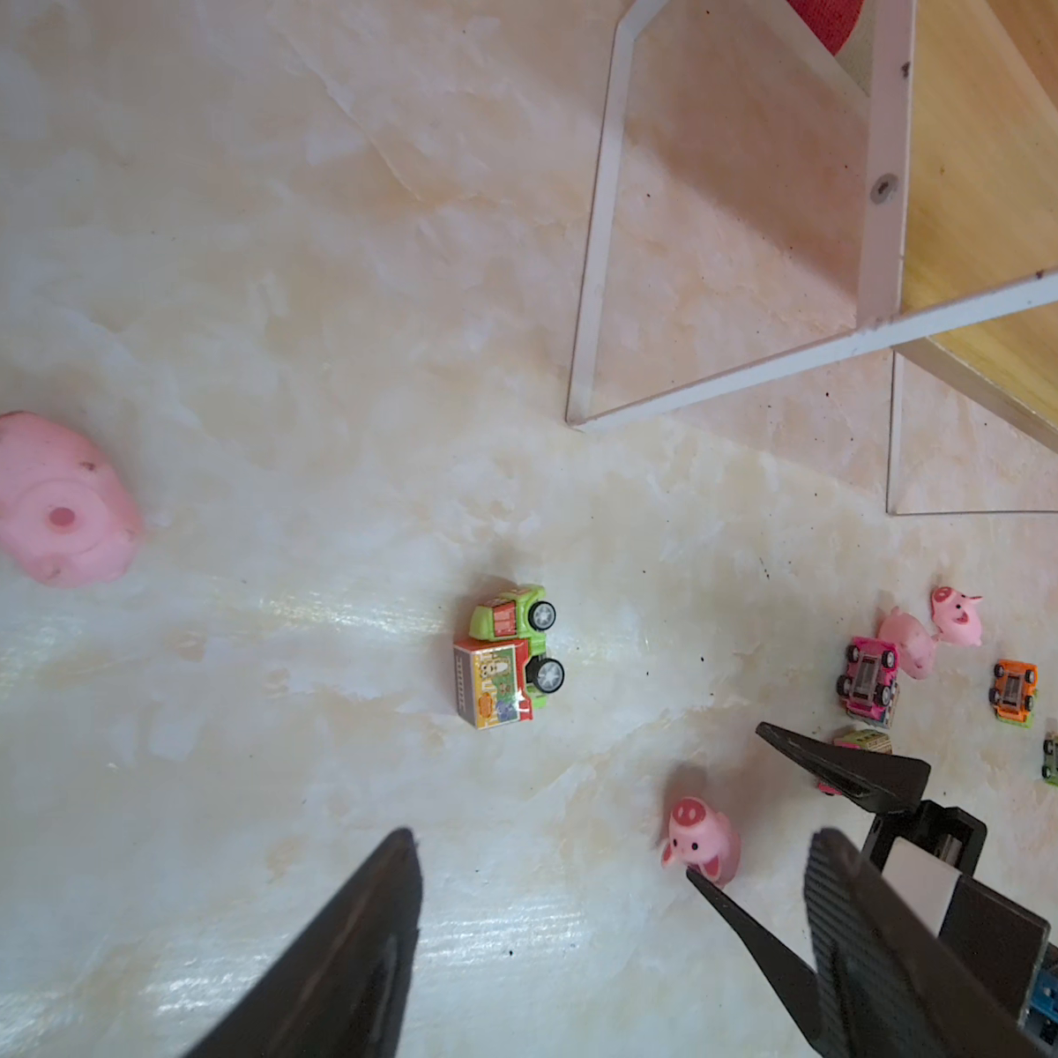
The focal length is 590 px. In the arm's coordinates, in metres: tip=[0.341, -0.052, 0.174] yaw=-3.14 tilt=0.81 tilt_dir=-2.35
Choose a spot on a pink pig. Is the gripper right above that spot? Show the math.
Pink pig: at (40, 494)
Spot straight below the gripper: (365, 688)
Gap right in the image ≈ -0.089 m
Gap up in the image ≈ 0.062 m
Image right, in the arm's axes = (cos(yaw), sin(yaw)) = (cos(-3.14), sin(-3.14)) = (-1.000, -0.002)
Image up, in the arm's axes = (-sin(yaw), cos(yaw)) = (0.002, -1.000)
Move = gap right × image right + gap up × image up = -0.089 × (-1.000, -0.002) + 0.062 × (0.002, -1.000) = (0.089, -0.062) m
Target = tip + move = (0.341, -0.052) + (0.089, -0.062) = (0.430, -0.114) m
Length of the move = √(0.089² + (-0.062)²) = 0.108 m
Lined up (within 0.02 m)? 0.108 ≥ 0.02, so no
